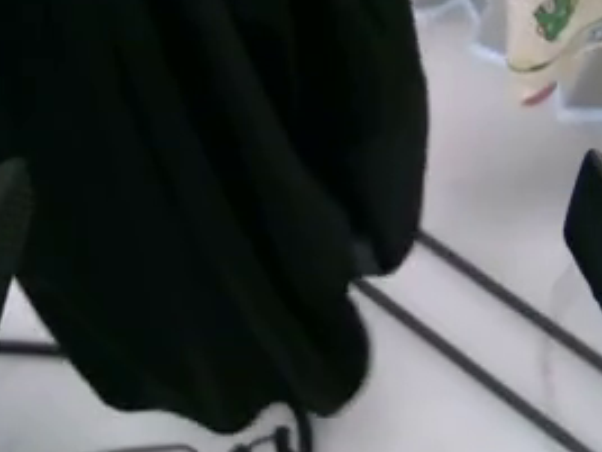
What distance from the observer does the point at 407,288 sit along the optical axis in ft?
3.914

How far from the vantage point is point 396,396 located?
109.9 cm

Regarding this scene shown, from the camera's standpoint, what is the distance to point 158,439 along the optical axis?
1025 millimetres

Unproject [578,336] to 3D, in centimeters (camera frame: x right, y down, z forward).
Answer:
(43.4, 17.2, 117.3)

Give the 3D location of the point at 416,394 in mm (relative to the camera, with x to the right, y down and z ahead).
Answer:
(170, 251, 1104)

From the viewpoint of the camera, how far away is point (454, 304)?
46.64 inches

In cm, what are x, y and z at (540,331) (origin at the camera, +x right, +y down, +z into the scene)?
(37.4, 16.5, 117.3)

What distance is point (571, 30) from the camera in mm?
631

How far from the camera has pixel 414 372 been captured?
1120 millimetres

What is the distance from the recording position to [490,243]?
124.9 centimetres

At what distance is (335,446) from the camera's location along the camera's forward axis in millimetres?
1054

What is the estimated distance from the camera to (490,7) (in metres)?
1.350
